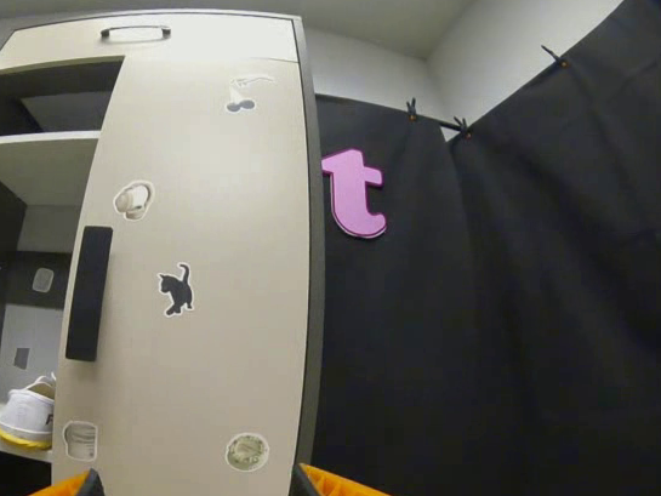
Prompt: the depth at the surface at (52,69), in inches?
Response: approximately 17.8 in

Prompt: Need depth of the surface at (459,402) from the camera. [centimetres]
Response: approximately 89.4 cm

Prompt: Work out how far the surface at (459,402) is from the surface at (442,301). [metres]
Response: approximately 0.293 m

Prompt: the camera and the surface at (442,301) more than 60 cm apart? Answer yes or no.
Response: yes

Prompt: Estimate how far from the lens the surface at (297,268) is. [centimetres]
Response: approximately 41.8 cm

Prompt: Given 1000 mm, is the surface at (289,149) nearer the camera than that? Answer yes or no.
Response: yes

